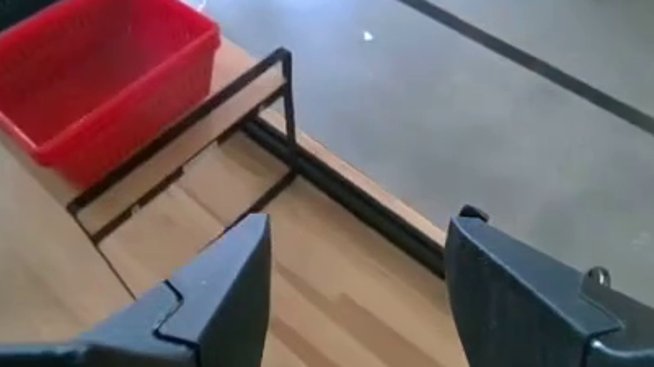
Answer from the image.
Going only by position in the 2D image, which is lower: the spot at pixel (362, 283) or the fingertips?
In the 2D image, the spot at pixel (362, 283) appears lower than the fingertips.

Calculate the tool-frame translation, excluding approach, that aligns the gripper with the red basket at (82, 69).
Move the gripper 202 millimeters left and 42 millimeters down.

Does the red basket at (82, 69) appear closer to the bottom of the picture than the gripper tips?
No.

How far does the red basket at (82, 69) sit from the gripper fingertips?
The gap is 393 millimeters.

